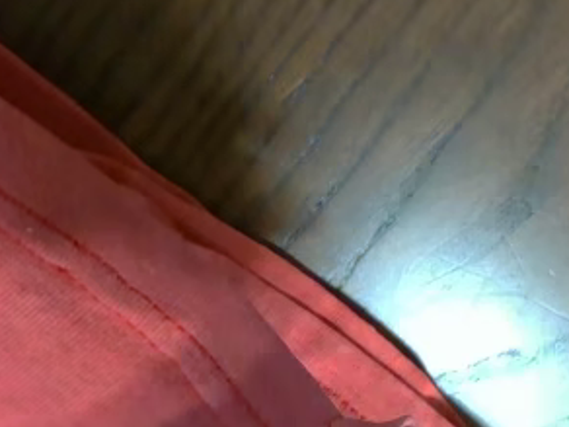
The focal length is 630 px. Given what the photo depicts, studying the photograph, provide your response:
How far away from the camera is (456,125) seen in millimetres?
133

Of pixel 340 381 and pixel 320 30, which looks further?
pixel 340 381

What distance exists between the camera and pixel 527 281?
0.480 ft

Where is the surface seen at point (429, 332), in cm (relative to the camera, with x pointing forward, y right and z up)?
(15.0, 3.5, -2.9)

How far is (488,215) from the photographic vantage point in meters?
0.14

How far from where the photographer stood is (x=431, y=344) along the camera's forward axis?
15.1 cm

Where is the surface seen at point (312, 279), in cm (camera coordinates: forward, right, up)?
(14.4, 0.7, -1.5)

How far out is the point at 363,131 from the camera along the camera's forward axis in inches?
5.23

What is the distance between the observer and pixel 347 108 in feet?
0.43

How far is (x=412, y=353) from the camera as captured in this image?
0.15 metres

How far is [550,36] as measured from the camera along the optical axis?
0.418 ft

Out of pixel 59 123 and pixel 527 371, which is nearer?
pixel 59 123

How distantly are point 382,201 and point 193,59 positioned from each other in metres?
0.05

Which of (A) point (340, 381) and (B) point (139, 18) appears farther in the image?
(A) point (340, 381)

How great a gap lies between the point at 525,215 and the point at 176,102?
8.0cm

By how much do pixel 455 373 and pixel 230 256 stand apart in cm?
6.5

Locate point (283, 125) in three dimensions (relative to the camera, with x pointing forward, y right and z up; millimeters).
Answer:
(132, 0, 18)

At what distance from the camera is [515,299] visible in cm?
14.8

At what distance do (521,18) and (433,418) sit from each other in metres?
0.09

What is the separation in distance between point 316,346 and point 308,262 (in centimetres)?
2.0

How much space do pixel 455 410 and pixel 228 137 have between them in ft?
0.29
